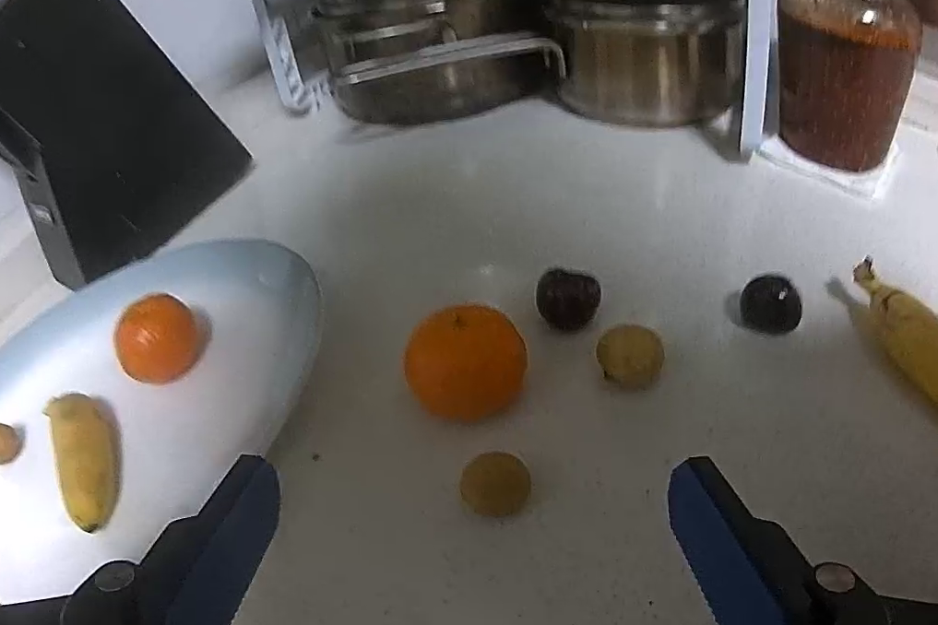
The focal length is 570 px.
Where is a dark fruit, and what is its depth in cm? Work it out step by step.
Location: (568, 297)
Edge pixels: (536, 294), (599, 307)
Apparent size = sqrt((599 - 536)**2 + (307 - 294)**2) = 64 px
True size ~ 2.9 cm
Distance = focal length * true size / apparent size = 570 * 2.9 / 64 = 25.8 cm
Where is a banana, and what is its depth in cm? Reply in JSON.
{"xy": [87, 459], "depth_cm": 20.5}
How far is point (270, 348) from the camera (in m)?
0.265
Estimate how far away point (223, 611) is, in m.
0.076
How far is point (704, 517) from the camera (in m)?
0.090
